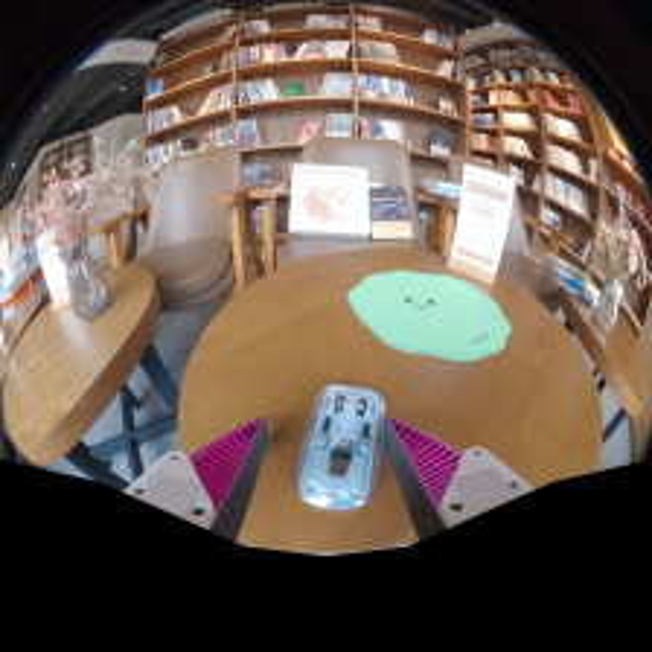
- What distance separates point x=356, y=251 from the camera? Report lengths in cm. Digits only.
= 50.9
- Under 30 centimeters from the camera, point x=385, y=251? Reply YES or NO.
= NO
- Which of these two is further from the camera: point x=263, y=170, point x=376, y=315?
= point x=263, y=170
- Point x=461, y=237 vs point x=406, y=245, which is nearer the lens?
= point x=461, y=237
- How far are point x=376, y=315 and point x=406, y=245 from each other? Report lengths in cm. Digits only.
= 58.6
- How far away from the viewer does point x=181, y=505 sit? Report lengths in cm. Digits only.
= 6.0
